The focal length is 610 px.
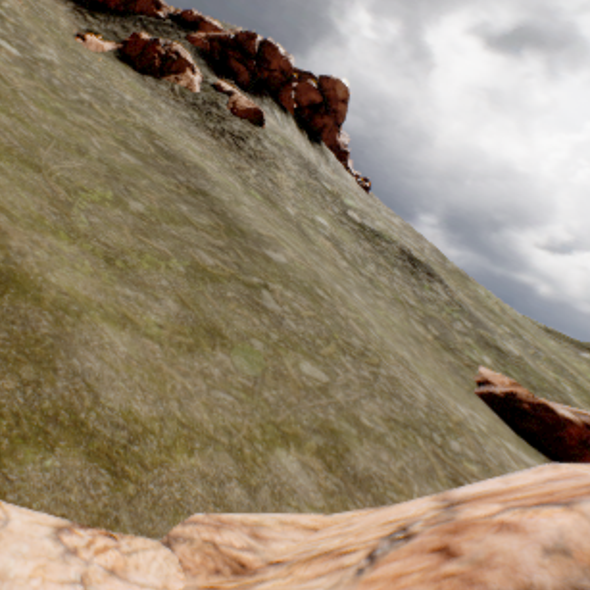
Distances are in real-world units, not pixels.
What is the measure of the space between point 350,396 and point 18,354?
10.3m

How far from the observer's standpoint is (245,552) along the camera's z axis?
31.2 feet

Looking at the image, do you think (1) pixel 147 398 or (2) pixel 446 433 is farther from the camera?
(2) pixel 446 433

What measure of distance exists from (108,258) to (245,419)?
17.7 feet

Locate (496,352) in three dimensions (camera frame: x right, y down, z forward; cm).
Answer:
(1168, 295, 3938)

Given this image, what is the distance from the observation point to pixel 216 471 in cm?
1165

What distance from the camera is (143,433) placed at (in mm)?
10910

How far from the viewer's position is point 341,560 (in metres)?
8.01

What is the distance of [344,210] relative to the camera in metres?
43.3

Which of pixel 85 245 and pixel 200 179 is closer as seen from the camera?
pixel 85 245

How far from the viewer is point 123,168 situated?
22.3m

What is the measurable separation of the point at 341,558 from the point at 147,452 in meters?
3.95

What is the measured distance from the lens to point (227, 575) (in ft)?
29.0

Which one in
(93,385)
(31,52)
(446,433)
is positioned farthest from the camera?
(31,52)

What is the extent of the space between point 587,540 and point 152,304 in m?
10.8

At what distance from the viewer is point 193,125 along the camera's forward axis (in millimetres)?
37475

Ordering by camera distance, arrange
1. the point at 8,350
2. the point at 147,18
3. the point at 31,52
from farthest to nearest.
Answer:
the point at 147,18
the point at 31,52
the point at 8,350

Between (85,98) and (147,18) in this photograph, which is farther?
(147,18)

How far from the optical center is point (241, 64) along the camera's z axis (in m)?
49.7

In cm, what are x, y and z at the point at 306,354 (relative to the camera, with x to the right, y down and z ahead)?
(23, 156, 1861)

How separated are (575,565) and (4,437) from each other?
694 centimetres

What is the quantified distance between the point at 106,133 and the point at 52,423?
18.0 m

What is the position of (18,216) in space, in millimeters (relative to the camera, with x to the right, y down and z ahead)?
(-6348, -1796, 13396)
